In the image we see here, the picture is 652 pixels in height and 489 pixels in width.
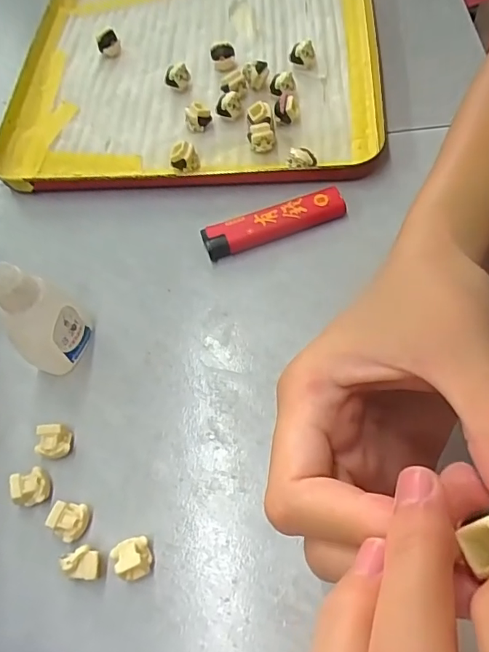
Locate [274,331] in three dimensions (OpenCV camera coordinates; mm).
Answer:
(15, 3, 254)

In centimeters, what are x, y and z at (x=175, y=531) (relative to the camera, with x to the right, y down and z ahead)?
(-2.9, 8.7, 21.4)

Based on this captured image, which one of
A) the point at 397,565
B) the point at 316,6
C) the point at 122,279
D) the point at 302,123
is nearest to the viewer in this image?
the point at 397,565

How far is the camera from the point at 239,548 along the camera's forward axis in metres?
0.209

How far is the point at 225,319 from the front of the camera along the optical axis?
26.1cm

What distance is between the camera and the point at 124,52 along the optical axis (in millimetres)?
364

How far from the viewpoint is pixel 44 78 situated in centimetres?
35.1

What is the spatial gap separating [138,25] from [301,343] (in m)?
0.285

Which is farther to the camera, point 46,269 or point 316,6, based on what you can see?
point 316,6

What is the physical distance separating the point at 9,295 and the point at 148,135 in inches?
6.53

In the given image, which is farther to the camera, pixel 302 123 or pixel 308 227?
pixel 302 123

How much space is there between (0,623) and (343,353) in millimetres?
172

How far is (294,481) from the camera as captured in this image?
0.138 metres

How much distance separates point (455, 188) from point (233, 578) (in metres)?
0.181

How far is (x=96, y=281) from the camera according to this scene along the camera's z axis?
11.02 inches

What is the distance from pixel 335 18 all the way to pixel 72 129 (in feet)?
0.652

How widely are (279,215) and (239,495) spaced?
146 mm

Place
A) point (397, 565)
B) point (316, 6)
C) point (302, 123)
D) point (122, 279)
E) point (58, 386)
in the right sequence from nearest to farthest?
point (397, 565) → point (58, 386) → point (122, 279) → point (302, 123) → point (316, 6)

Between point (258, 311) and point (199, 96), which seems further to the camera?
point (199, 96)

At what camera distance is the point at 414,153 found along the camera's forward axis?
301 millimetres

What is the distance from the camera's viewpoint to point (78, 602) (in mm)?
203

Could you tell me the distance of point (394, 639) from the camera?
0.295 feet

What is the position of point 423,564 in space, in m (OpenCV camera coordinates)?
(0.035, 0.047, 0.100)
